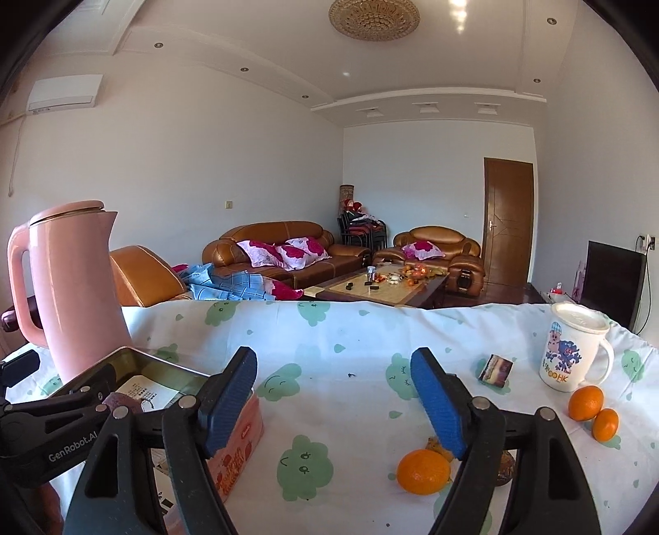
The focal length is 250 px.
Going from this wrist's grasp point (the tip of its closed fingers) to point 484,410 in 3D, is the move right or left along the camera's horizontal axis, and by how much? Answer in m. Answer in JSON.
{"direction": "right", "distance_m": 0.045}

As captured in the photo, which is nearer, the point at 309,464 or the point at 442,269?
the point at 309,464

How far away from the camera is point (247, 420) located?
0.17m

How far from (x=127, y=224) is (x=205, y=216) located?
0.90 meters

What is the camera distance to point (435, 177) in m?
3.74

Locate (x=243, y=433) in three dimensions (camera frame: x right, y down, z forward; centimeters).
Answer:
(-6.8, 11.5, 16.2)

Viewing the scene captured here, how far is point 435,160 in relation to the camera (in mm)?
3669

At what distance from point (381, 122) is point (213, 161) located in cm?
318.0

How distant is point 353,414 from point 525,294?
4170 mm

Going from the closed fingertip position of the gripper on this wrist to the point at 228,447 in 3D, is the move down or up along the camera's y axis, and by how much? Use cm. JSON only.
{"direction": "down", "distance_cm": 7.9}

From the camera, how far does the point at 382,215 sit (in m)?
4.33

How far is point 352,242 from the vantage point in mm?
4078

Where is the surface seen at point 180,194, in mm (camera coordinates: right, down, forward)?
(-1530, -902, 2107)

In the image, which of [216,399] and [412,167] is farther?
[412,167]

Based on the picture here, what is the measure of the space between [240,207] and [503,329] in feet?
9.81

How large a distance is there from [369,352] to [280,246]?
2.57 metres

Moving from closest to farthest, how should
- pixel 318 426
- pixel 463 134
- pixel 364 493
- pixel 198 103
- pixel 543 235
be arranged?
pixel 364 493 < pixel 318 426 < pixel 198 103 < pixel 543 235 < pixel 463 134

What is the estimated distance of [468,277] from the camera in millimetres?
2863

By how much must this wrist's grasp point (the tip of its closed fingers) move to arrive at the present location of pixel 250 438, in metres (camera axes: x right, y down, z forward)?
(-0.069, 0.091, 0.044)

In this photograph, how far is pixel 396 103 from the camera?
3104 millimetres

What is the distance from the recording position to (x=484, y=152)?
321.6 centimetres

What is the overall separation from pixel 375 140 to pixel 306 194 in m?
1.77

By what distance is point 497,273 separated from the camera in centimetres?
357.9

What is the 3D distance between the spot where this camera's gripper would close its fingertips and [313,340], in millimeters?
193

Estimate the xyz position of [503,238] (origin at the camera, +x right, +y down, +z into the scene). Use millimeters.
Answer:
(2807, -745, 3418)

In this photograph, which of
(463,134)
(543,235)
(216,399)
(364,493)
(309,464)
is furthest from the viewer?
(463,134)

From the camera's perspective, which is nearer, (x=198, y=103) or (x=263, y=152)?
(x=198, y=103)
